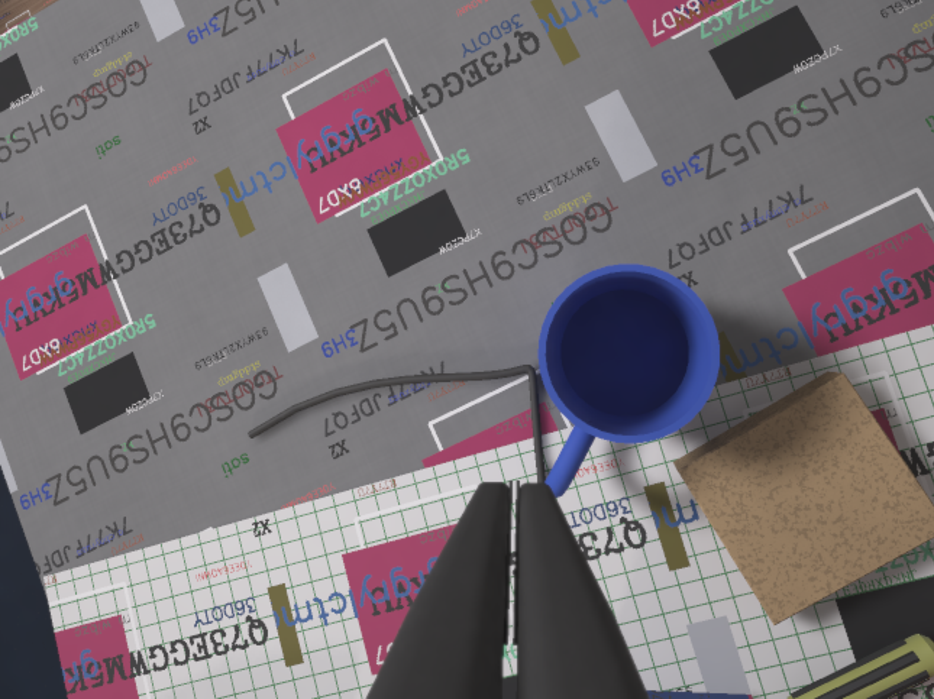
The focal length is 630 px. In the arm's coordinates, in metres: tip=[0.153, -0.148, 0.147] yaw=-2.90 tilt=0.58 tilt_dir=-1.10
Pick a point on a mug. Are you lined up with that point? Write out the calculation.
Mug: pixel (624, 359)
Spot straight below the gripper: (572, 408)
Gap right in the picture ≈ 0.026 m
Gap up in the picture ≈ 0.027 m
Picture right, in the arm's axes = (cos(yaw), sin(yaw)) = (cos(-2.90), sin(-2.90)) = (-0.971, -0.239)
Picture up, in the arm's axes = (-sin(yaw), cos(yaw)) = (0.239, -0.971)
Move = gap right · picture right + gap up · picture up = 0.026 · (-0.971, -0.239) + 0.027 · (0.239, -0.971) = (-0.019, -0.032) m
New position = tip + move = (0.153, -0.148) + (-0.019, -0.032) = (0.134, -0.180) m
Length of the move = √((-0.019)² + (-0.032)²) = 0.037 m
Lined up (within 0.02 m)? 0.037 ≥ 0.02, so no
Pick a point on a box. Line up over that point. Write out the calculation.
Box: pixel (810, 495)
Spot straight below the gripper: (572, 408)
Gap right in the picture ≈ 0.109 m
Gap up in the picture ≈ -0.032 m
Picture right, in the arm's axes = (cos(yaw), sin(yaw)) = (cos(-2.90), sin(-2.90)) = (-0.971, -0.239)
Picture up, in the arm's axes = (-sin(yaw), cos(yaw)) = (0.239, -0.971)
Move = gap right · picture right + gap up · picture up = 0.109 · (-0.971, -0.239) + (-0.032) · (0.239, -0.971) = (-0.113, 0.005) m
New position = tip + move = (0.153, -0.148) + (-0.113, 0.005) = (0.040, -0.143) m
Length of the move = √((-0.113)² + 0.005²) = 0.113 m
Lined up to begin with (within 0.02 m)? 0.113 ≥ 0.02, so no
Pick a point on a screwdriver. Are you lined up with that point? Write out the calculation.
Screwdriver: pixel (898, 664)
Spot straight below the gripper: (572, 408)
Gap right in the picture ≈ 0.149 m
Gap up in the picture ≈ -0.107 m
Picture right, in the arm's axes = (cos(yaw), sin(yaw)) = (cos(-2.90), sin(-2.90)) = (-0.971, -0.239)
Picture up, in the arm's axes = (-sin(yaw), cos(yaw)) = (0.239, -0.971)
Move = gap right · picture right + gap up · picture up = 0.149 · (-0.971, -0.239) + (-0.107) · (0.239, -0.971) = (-0.170, 0.068) m
New position = tip + move = (0.153, -0.148) + (-0.170, 0.068) = (-0.017, -0.080) m
Length of the move = √((-0.170)² + 0.068²) = 0.183 m
Lined up (within 0.02 m)? 0.183 ≥ 0.02, so no
